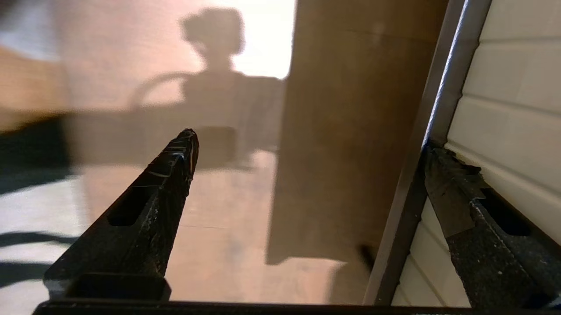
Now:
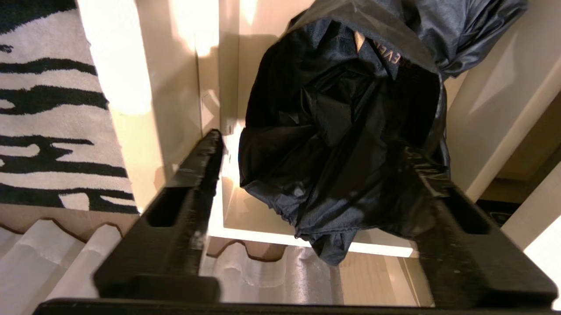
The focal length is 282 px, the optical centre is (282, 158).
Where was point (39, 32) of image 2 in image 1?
[43, 194]
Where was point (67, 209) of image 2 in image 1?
out of view
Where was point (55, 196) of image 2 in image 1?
out of view
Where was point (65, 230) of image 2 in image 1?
out of view
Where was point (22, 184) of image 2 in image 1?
out of view
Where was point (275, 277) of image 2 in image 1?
out of view
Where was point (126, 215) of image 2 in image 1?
out of view
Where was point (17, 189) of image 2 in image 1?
out of view
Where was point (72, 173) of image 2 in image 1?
out of view
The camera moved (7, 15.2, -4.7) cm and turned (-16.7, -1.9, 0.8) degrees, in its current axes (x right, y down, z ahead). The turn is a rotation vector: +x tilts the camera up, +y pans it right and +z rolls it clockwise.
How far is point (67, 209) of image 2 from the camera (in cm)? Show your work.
Same point in image 1: out of view, so can't triangulate
Estimated depth ≈ 74.1 cm
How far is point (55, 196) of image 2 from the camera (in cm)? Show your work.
Same point in image 1: out of view, so can't triangulate
Estimated depth ≈ 70.9 cm
